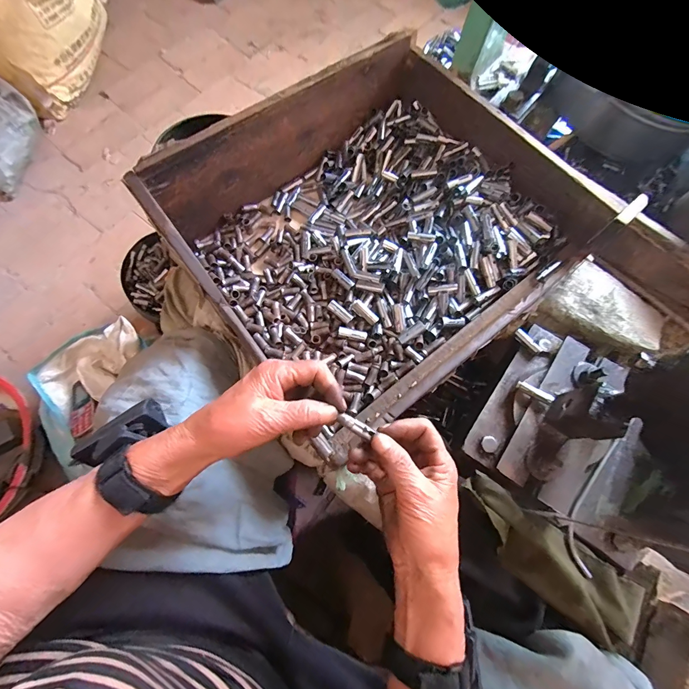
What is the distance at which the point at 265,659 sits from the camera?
1.107 feet

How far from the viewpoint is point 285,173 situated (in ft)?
1.679

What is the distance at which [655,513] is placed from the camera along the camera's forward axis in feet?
1.126

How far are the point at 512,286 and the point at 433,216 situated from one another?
0.467ft

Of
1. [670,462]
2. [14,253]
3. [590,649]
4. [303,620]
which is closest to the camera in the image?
[670,462]

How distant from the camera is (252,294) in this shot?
0.437m

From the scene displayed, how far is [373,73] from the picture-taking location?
0.484m

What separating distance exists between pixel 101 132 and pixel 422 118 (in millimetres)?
1203

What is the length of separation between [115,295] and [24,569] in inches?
32.96

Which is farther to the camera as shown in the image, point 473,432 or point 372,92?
point 372,92

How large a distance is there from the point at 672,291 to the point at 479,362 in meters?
0.277

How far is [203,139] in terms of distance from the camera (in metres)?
0.397

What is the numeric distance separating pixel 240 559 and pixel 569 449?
393 millimetres

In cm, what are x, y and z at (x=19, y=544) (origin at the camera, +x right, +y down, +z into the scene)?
(-23.4, 14.4, 24.1)

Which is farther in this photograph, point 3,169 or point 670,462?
point 3,169

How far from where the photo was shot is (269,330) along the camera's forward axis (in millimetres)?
419

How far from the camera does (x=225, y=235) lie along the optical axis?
49.9cm

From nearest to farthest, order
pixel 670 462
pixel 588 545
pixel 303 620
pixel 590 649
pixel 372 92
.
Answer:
pixel 670 462 → pixel 590 649 → pixel 588 545 → pixel 372 92 → pixel 303 620

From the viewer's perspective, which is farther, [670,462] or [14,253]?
[14,253]

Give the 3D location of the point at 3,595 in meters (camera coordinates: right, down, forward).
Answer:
(-0.236, 0.174, 0.232)

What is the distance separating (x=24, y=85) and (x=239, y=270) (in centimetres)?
130.2

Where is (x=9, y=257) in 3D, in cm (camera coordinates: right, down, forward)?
(-92.4, -24.0, 92.5)

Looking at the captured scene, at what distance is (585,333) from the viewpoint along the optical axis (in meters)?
0.456
